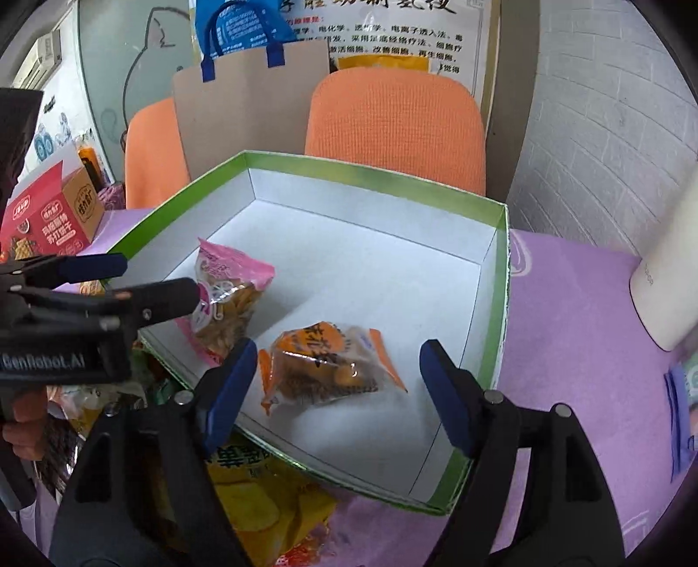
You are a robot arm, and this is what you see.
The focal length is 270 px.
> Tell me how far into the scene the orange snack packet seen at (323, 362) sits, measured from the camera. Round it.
approx. 12 cm
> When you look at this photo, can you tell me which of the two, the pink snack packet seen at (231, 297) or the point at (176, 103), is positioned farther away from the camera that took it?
the point at (176, 103)
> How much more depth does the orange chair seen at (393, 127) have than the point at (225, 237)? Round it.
approx. 18 cm
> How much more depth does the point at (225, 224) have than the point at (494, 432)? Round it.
approx. 23 cm
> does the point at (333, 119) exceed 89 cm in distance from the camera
no
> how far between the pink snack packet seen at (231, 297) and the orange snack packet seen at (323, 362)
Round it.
approx. 7 cm
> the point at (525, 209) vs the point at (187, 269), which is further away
the point at (525, 209)
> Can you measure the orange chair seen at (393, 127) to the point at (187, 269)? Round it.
approx. 42 cm
